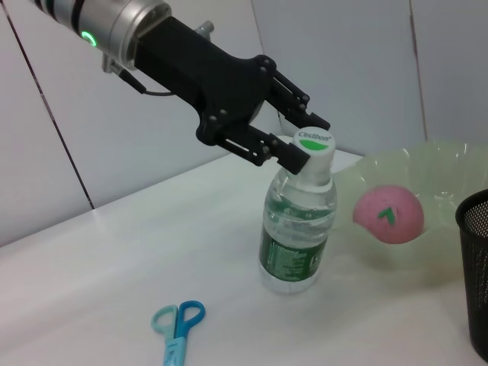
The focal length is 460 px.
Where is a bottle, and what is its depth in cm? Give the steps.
Location: (299, 216)
Opposite edges: (264, 205), (335, 214)
Apparent size = √((335 − 264)² + (214 − 205)²) = 72 px
Real size ≈ 6.1 cm
Depth = focal length × real size ÷ apparent size = 460 × 6.1 ÷ 72 = 39.0 cm
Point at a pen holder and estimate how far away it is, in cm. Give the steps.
Location: (471, 213)
Opposite edges: (471, 196), (471, 342)
Apparent size = 342 − 196 = 146 px
Real size ≈ 10.7 cm
Depth = focal length × real size ÷ apparent size = 460 × 10.7 ÷ 146 = 33.7 cm
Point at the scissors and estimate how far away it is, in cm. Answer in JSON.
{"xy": [175, 333], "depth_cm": 43.5}
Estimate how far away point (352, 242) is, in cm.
48.2
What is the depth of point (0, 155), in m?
0.745
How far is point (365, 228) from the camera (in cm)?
45.9
